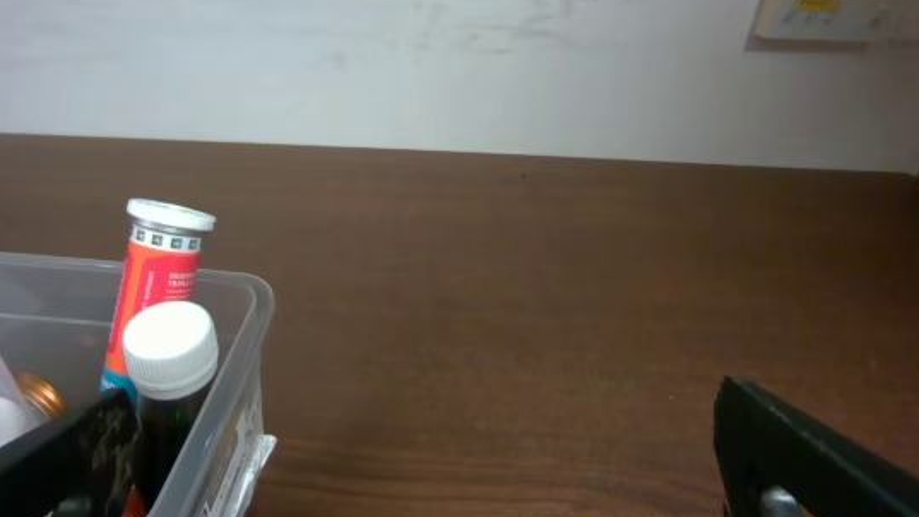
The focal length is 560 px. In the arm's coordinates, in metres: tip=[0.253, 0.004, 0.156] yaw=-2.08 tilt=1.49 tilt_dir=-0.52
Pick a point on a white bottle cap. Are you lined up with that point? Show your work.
White bottle cap: at (171, 343)
Where the gripper would land if lowered straight down: below the picture
Gap right in the picture: about -0.077 m
Gap up in the picture: about 0.078 m
Picture right, in the arm's axes = (cos(yaw), sin(yaw)) = (cos(-2.08), sin(-2.08)) = (-0.487, -0.873)
Picture up, in the arm's axes = (-sin(yaw), cos(yaw)) = (0.873, -0.487)
Move = gap right * picture right + gap up * picture up = -0.077 * (-0.487, -0.873) + 0.078 * (0.873, -0.487) = (0.106, 0.029) m
Goal = tip + move = (0.253, 0.004) + (0.106, 0.029) = (0.359, 0.033) m
Distance to move = sqrt(0.106^2 + 0.029^2) = 0.110 m
Lined up (within 0.02 m)? 0.110 >= 0.02, so no
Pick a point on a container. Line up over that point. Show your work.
Container: at (38, 300)
Where the gripper would land if lowered straight down: below the picture
Gap right in the picture: about -0.166 m
Gap up in the picture: about 0.137 m
Picture right, in the arm's axes = (cos(yaw), sin(yaw)) = (cos(-2.08), sin(-2.08)) = (-0.487, -0.873)
Picture up, in the arm's axes = (-sin(yaw), cos(yaw)) = (0.873, -0.487)
Move = gap right * picture right + gap up * picture up = -0.166 * (-0.487, -0.873) + 0.137 * (0.873, -0.487) = (0.200, 0.078) m
Goal = tip + move = (0.253, 0.004) + (0.200, 0.078) = (0.453, 0.082) m
Distance to move = sqrt(0.200^2 + 0.078^2) = 0.215 m
Already lined up (within 0.02 m)? 0.215 >= 0.02, so no
